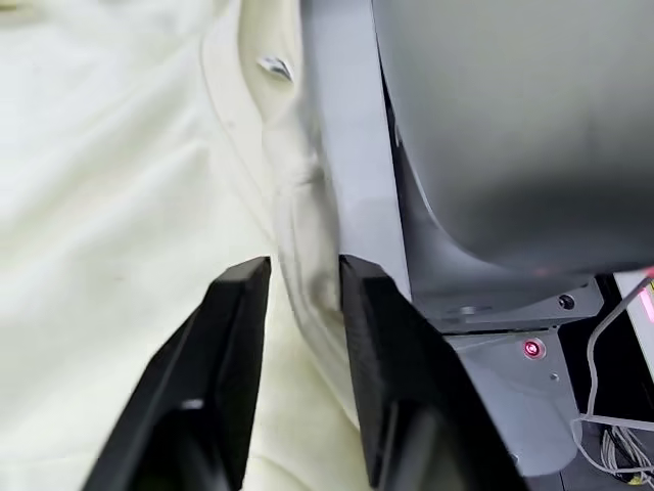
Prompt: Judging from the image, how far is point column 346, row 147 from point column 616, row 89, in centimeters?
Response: 9.1 centimeters

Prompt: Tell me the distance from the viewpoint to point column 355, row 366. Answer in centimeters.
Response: 7.5 centimeters

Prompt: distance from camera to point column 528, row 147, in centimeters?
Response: 9.8 centimeters

